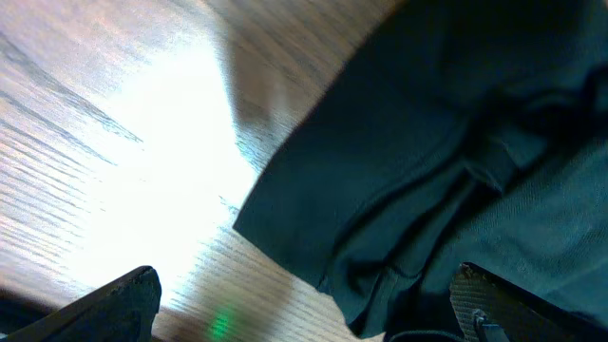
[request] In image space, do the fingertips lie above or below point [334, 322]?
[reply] Above.
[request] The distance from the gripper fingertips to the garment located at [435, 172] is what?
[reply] Roughly 9.3cm.
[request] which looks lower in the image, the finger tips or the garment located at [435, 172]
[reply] The finger tips.
